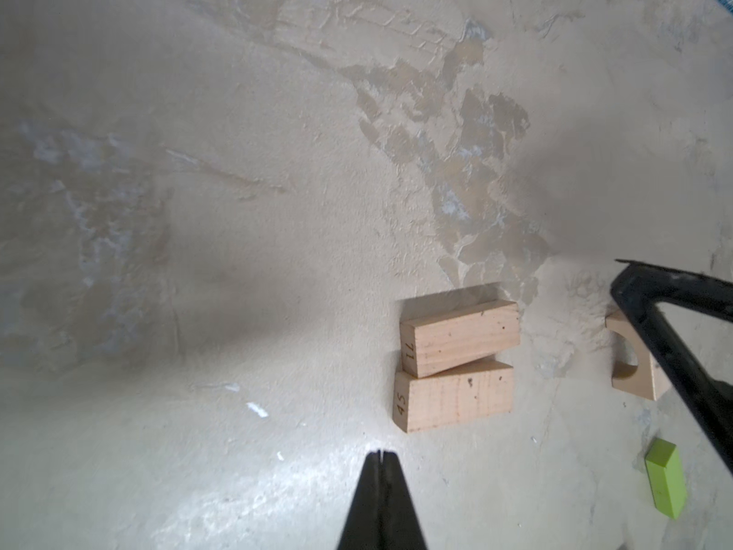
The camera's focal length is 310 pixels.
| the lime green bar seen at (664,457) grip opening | 1.2 inches |
